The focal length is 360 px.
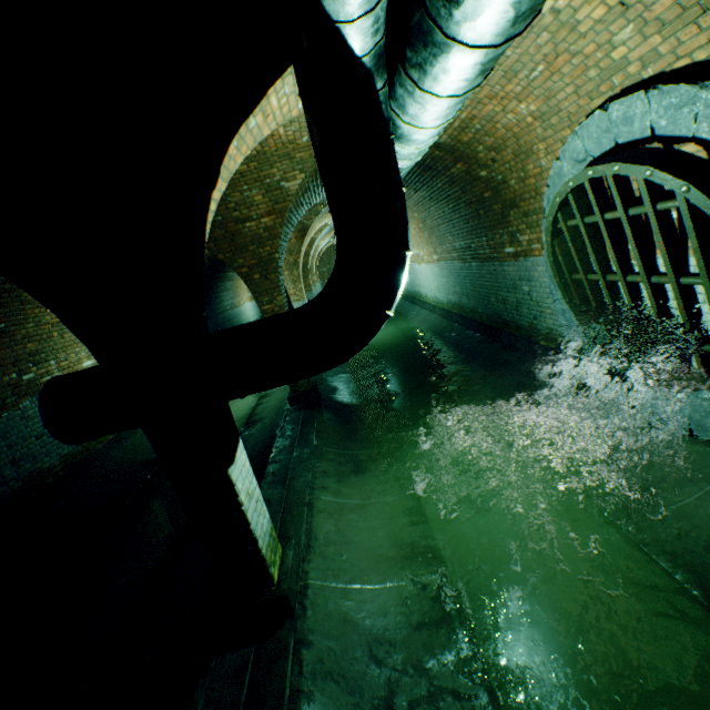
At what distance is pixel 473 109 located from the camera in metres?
4.61

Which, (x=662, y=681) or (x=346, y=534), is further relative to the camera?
(x=346, y=534)

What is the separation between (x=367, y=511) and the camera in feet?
14.3

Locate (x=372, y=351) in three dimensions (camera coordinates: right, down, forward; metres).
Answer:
(0.60, -0.14, 12.40)

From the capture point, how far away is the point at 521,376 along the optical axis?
6574 mm

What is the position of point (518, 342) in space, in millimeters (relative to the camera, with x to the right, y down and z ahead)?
(3374, -263, 7320)

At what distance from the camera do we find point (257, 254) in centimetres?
680

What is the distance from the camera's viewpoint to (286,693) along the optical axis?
2.42 m

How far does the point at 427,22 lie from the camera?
1662 mm

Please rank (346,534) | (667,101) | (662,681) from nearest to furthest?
(662,681) → (667,101) → (346,534)

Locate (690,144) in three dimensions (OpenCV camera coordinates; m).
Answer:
(2.89, -1.81, 3.05)

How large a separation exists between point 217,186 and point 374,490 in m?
3.93

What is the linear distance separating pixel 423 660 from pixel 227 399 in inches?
100

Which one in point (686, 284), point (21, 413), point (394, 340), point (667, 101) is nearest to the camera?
point (667, 101)

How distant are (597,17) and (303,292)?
33.2 feet

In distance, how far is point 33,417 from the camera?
6.71 metres

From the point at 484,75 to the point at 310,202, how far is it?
6315mm

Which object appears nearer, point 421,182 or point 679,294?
point 679,294

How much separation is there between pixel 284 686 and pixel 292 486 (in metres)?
2.43

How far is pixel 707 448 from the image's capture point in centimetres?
354

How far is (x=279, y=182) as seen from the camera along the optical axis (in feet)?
18.8

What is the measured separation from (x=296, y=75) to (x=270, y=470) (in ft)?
15.7

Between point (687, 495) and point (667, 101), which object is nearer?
point (667, 101)
